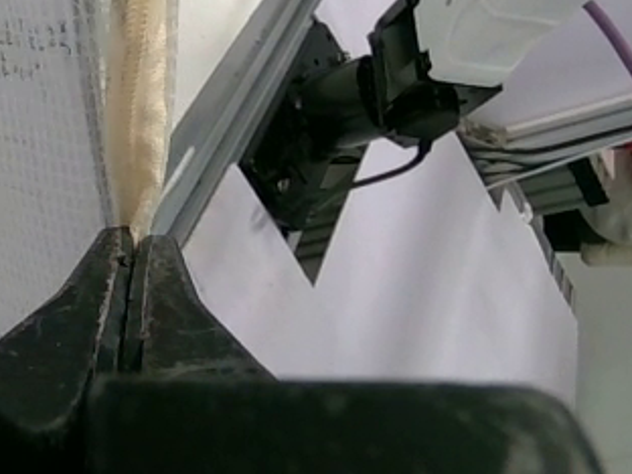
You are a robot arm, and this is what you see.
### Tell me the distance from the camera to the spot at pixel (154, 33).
135 millimetres

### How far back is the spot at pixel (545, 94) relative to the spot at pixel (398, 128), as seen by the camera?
332 millimetres

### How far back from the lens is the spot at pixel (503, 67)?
508 millimetres

